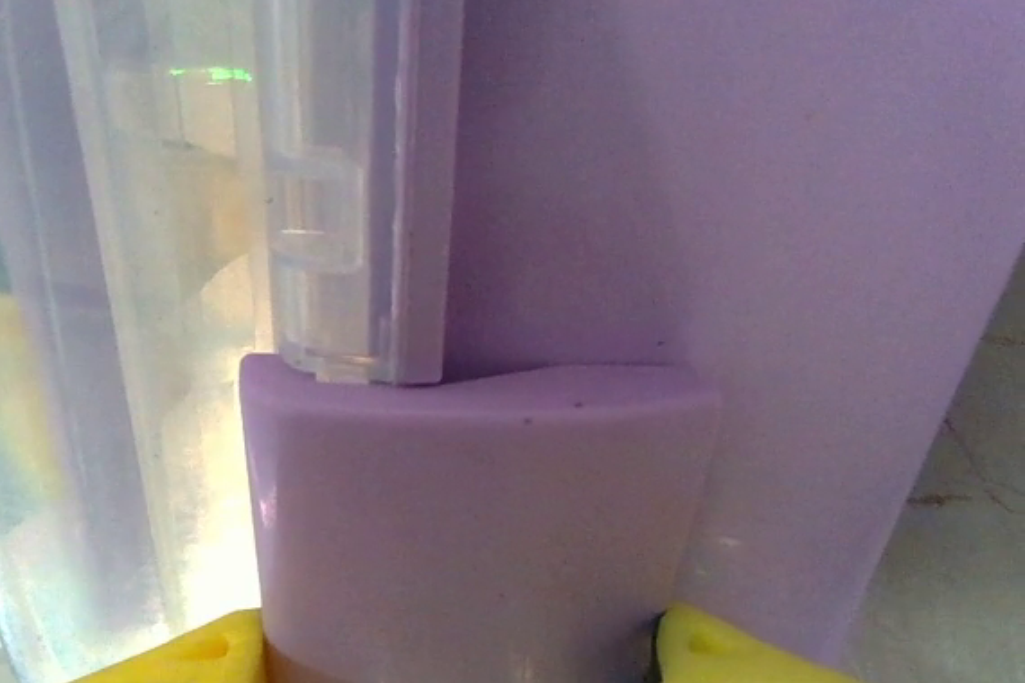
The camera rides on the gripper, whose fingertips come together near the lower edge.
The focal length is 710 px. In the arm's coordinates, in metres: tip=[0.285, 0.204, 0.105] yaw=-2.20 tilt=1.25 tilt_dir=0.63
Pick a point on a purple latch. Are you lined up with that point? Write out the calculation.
Purple latch: pixel (477, 529)
Going straight down, the gripper lands at: (958, 551)
Gap right in the image ≈ 0.017 m (measured parallel to the ground, though from here the point appears left of the landing spot)
Gap up in the image ≈ 0.023 m
Image right, in the arm's axes = (cos(yaw), sin(yaw)) = (cos(-2.20), sin(-2.20)) = (-0.589, -0.808)
Image up, in the arm's axes = (-sin(yaw), cos(yaw)) = (0.808, -0.589)
Move = gap right × image right + gap up × image up = 0.017 × (-0.589, -0.808) + 0.023 × (0.808, -0.589) = (0.009, -0.027) m
Goal = tip + move = (0.285, 0.204) + (0.009, -0.027) = (0.294, 0.177) m
Distance to move = √(0.009² + (-0.027)²) = 0.028 m
Lined up (within 0.02 m)? 0.028 ≥ 0.02, so no
